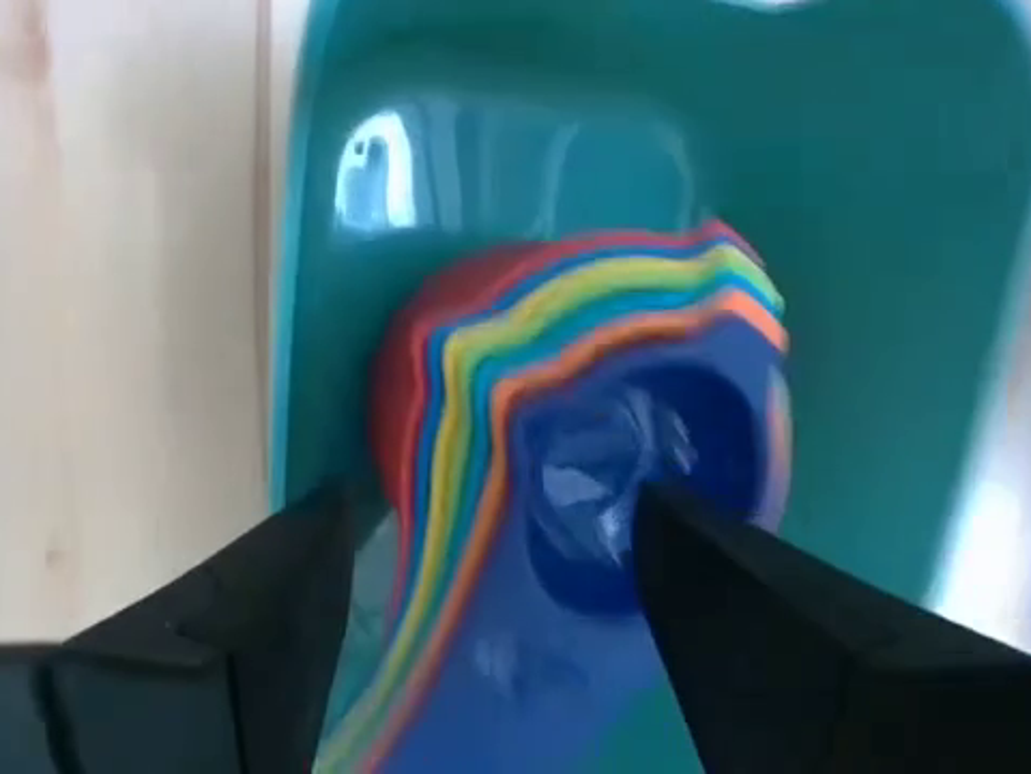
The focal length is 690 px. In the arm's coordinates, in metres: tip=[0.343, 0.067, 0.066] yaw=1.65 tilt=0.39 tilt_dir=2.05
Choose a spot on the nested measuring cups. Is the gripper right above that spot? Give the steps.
Nested measuring cups: at (598, 409)
Where the gripper would land: (492, 500)
Gap right in the image ≈ 0.016 m
Gap up in the image ≈ 0.015 m
Image right, in the arm's axes = (cos(yaw), sin(yaw)) = (cos(1.65), sin(1.65)) = (-0.079, 0.997)
Image up, in the arm's axes = (-sin(yaw), cos(yaw)) = (-0.997, -0.079)
Move = gap right × image right + gap up × image up = 0.016 × (-0.079, 0.997) + 0.015 × (-0.997, -0.079) = (-0.016, 0.015) m
Target = tip + move = (0.343, 0.067) + (-0.016, 0.015) = (0.327, 0.082) m
Distance to move = √((-0.016)² + 0.015²) = 0.022 m
Lined up (within 0.02 m)? 0.022 ≥ 0.02, so no
